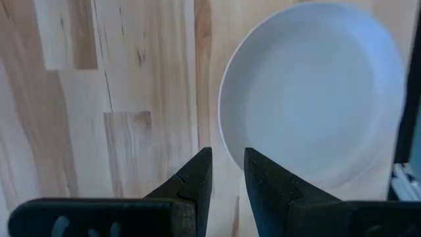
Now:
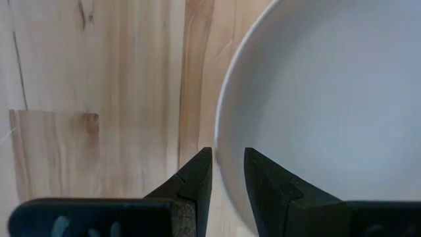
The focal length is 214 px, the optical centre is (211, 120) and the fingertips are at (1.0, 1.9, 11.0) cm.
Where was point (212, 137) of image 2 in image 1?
[217, 124]
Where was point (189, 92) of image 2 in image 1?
[201, 95]
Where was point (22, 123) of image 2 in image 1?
[110, 120]
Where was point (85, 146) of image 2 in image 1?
[144, 132]
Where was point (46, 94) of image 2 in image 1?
[122, 102]
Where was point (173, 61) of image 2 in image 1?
[191, 75]
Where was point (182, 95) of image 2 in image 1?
[197, 97]
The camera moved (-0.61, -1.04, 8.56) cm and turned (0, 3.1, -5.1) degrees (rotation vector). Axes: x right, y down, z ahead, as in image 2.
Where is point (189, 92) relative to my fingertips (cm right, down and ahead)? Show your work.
In image 1: (201, 95)
Lens distortion: small
With the camera's turn undone = (201, 95) rotated by (0, -3.1, 5.1) degrees = (192, 94)
Parallax in x = 192 − 189 = 3 px, too small to triangulate
Estimated depth ≈ 12.7 cm
Right of the camera = (x − centre x) × depth / focal length = (189 − 211) × 12.7 / 214 = -1.3 cm
Down from the camera = (y − centre y) × depth / focal length = (92 − 120) × 12.7 / 214 = -1.7 cm
Offset = (right, down, depth) − fingertips = (-1.3, -1.7, 12.7) − (1.0, 1.9, 11.0) = (-2.3, -3.6, 1.7) cm
Between the fingers? no
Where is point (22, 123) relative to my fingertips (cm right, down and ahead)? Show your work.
In image 1: (110, 120)
Lens distortion: small
With the camera's turn undone = (110, 120) rotated by (0, -3.1, 5.1) degrees = (96, 110)
Parallax in x = 96 − 22 = 74 px
Pixels from centre = 96 − 211 = -115 px
Depth = (focal length × move right − pixels from centre × move ahead) / parallax = (214 × (-0.61) − (-115) × 8.56) / 74 = (-130.54 − (-984.4)) / 74 = 853.86 / 74 = 11.5 cm
Right of the camera = (x − centre x) × depth / focal length = (22 − 211) × 11.5 / 214 = -10.2 cm
Down from the camera = (y − centre y) × depth / focal length = (123 − 120) × 11.5 / 214 = 0.2 cm
Offset = (right, down, depth) − fingertips = (-10.2, 0.2, 11.5) − (1.0, 1.9, 11.0) = (-11.2, -1.7, 0.5) cm
Between the fingers? no
